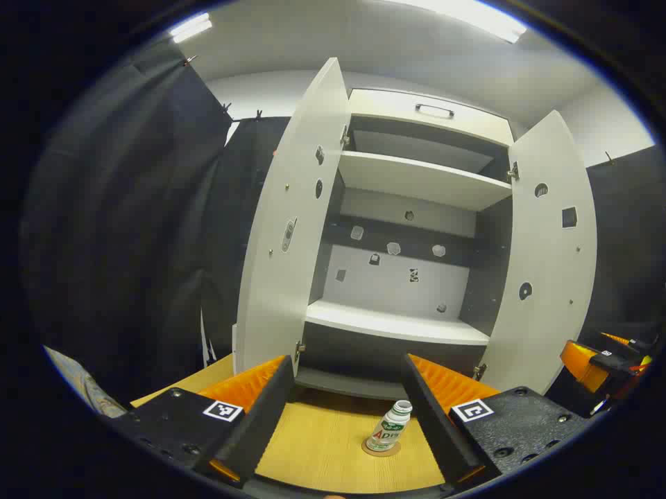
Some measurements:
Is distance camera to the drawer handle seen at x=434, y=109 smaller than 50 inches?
yes
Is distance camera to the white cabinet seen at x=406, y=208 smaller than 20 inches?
no
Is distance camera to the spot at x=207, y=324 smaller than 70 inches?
yes
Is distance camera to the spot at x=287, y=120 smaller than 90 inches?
yes
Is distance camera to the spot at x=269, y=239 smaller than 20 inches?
yes
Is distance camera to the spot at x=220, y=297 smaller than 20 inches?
no
